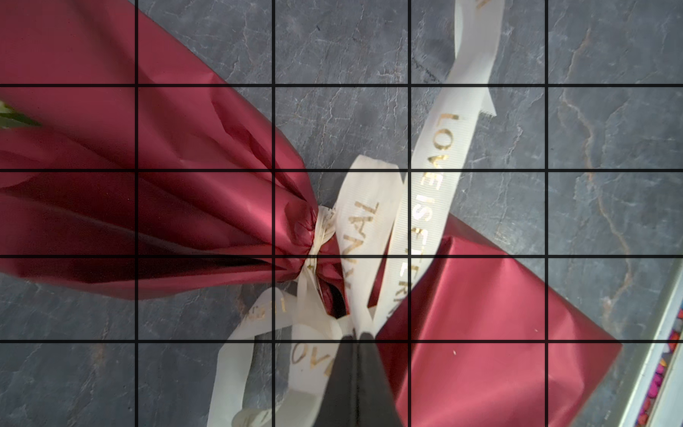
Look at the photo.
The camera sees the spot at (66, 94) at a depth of 12.2 centimetres.
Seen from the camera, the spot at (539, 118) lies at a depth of 21.7 centimetres.
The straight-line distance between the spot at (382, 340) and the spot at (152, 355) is 18.1 centimetres.
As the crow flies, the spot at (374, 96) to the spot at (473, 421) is 22.3 centimetres.
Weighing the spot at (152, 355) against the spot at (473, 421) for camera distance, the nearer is the spot at (473, 421).
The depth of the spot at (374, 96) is 22.7 centimetres.
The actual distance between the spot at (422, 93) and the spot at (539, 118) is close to 10.5 centimetres.
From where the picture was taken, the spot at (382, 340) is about 15.5 centimetres away.
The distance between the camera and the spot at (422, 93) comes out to 22.5 centimetres.
